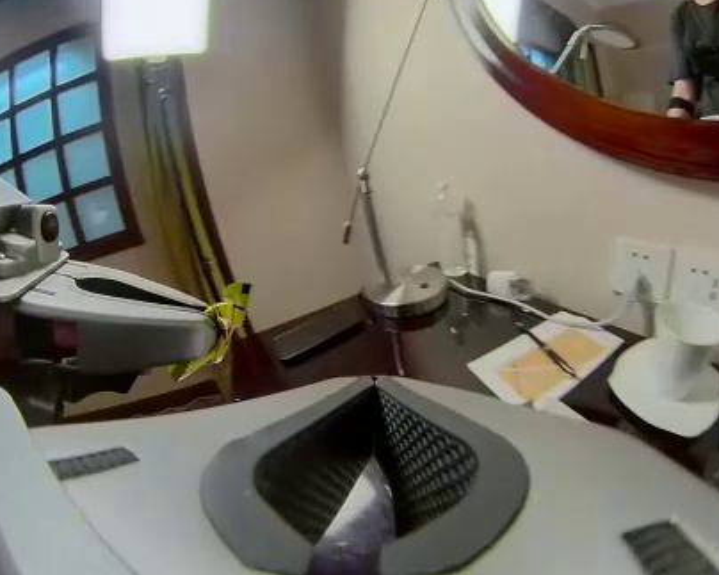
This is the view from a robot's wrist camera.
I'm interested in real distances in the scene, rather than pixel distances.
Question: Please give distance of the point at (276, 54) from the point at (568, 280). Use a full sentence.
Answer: The real-world distance between the point at (276, 54) and the point at (568, 280) is approximately 125.0 centimeters.

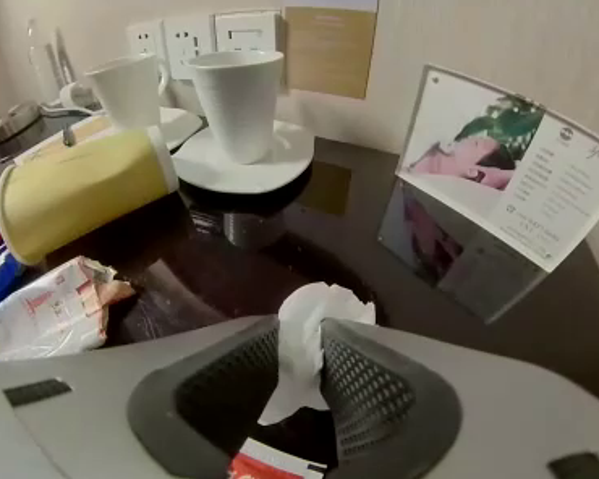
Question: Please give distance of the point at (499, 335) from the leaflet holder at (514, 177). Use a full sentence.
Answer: The real-world distance between the point at (499, 335) and the leaflet holder at (514, 177) is approximately 11.8 centimeters.

